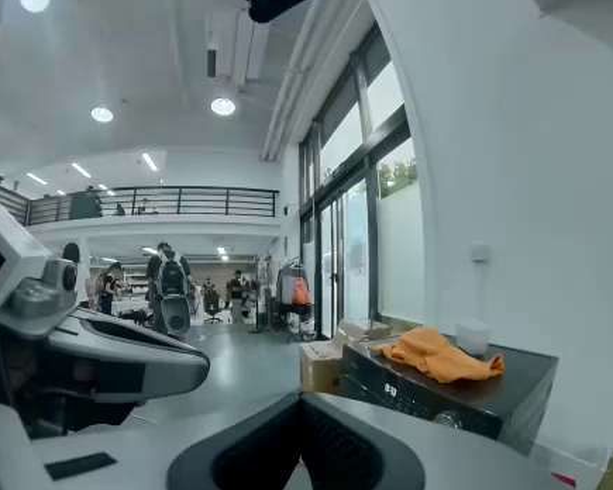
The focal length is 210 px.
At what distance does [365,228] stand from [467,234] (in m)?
1.548

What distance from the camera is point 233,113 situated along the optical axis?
15.868ft

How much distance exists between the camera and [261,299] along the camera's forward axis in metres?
4.480

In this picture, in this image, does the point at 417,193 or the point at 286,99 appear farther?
the point at 286,99

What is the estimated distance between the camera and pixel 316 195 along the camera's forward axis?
3970 mm

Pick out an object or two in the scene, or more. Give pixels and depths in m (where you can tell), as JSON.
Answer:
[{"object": "dial", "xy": [450, 420], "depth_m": 0.279}, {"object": "hall", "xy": [169, 290]}]

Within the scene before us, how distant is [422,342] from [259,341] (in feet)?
11.861

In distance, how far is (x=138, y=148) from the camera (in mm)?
4218

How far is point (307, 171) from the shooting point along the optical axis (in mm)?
4659

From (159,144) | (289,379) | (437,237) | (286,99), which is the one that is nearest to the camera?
(437,237)

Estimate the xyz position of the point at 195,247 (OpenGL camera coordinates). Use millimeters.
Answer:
(-2712, 22, -4880)

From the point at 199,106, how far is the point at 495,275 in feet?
19.796

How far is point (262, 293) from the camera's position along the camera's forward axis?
177.67 inches

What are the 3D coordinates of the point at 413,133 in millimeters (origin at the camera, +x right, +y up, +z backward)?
(769, 840, -1438)

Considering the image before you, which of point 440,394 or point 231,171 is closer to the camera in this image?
point 440,394

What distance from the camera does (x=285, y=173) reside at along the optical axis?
16.235 feet

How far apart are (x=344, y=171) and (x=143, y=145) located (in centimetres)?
476.6

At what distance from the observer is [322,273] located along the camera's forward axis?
373.8 cm
